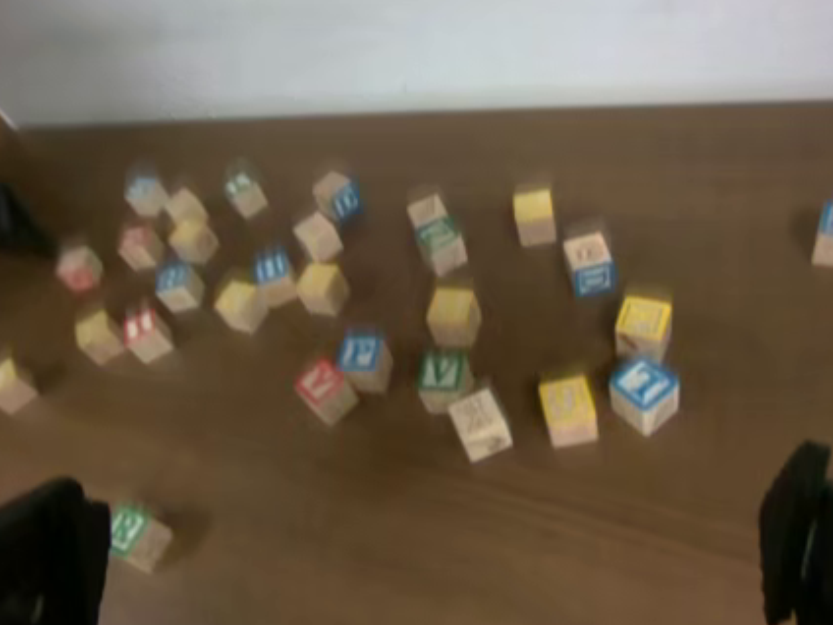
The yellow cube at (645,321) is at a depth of 16.7 inches.
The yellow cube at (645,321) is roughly 1.3 inches across.
